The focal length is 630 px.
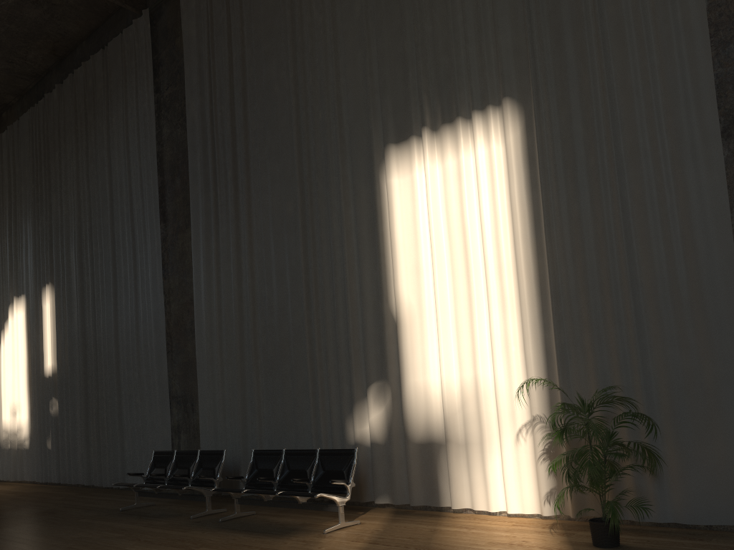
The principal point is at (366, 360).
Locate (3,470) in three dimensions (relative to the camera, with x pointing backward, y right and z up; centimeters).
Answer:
(-1526, -879, -267)

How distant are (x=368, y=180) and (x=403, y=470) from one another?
3646 mm

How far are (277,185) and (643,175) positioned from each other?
5078mm

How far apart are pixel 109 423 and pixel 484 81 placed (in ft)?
30.2

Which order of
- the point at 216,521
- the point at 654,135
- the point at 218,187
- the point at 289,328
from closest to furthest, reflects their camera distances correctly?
1. the point at 654,135
2. the point at 216,521
3. the point at 289,328
4. the point at 218,187

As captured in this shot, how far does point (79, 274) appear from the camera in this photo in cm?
1284

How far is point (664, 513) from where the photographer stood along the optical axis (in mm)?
5638

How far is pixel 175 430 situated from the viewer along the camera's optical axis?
431 inches

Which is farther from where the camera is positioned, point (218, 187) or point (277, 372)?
point (218, 187)

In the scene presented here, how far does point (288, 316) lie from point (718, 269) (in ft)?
17.7

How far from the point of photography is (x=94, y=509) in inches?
378

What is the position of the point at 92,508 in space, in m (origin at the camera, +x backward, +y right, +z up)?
(-9.71, -4.24, -2.29)

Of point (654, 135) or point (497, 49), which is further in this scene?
point (497, 49)

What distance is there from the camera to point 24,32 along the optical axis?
12.9 metres

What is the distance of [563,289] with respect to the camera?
6279mm

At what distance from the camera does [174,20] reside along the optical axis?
1107cm

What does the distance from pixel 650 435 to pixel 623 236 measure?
1.85 metres

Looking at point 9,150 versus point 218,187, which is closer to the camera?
point 218,187

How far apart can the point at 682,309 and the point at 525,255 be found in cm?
162

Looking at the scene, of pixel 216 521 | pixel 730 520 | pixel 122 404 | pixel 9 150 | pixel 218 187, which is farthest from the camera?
pixel 9 150

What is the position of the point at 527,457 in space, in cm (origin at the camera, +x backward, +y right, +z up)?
(-651, 166, -101)

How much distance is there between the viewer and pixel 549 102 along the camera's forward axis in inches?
251

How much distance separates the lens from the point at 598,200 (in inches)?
237
